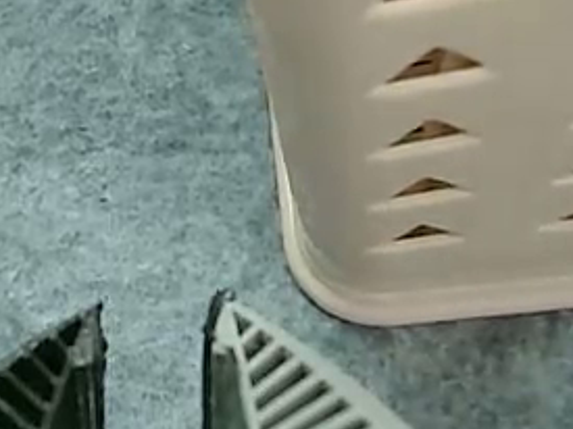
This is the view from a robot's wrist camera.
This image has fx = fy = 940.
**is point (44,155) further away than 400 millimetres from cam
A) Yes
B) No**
B) No

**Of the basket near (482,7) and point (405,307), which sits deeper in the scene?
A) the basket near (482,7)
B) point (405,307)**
B) point (405,307)

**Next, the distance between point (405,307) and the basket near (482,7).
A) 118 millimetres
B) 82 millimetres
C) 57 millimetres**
B) 82 millimetres

